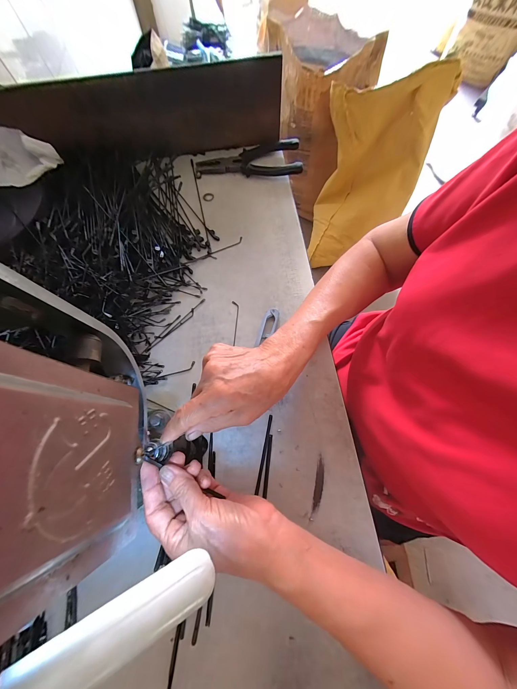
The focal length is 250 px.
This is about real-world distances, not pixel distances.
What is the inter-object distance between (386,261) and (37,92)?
1.778 ft

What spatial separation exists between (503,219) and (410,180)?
899mm

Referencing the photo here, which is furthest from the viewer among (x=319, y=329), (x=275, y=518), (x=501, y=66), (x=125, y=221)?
(x=501, y=66)

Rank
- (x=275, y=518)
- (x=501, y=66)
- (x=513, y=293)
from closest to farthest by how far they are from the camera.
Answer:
(x=513, y=293) → (x=275, y=518) → (x=501, y=66)

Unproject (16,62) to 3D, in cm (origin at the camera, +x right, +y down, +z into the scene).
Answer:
(-131.5, -153.2, 137.8)

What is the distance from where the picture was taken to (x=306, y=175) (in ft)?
3.665

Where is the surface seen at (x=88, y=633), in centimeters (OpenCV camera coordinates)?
(-7.0, 11.9, 10.4)

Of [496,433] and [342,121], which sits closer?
[496,433]

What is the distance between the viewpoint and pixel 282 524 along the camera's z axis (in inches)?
8.40

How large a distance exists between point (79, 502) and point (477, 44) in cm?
295.1

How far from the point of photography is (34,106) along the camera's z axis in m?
0.379

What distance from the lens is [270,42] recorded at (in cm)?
81.6

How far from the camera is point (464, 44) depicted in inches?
64.74

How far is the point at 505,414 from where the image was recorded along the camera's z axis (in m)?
0.176

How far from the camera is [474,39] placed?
1640 mm

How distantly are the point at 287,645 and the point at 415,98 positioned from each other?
1138mm

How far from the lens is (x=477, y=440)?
189mm

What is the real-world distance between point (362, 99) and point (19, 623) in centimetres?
106.6

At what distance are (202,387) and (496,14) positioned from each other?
2.837m

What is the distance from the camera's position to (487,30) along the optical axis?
1595 mm

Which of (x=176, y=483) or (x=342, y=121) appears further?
(x=342, y=121)

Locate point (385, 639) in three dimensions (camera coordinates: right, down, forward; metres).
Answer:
(0.090, 0.210, 0.181)

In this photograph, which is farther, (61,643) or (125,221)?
(125,221)
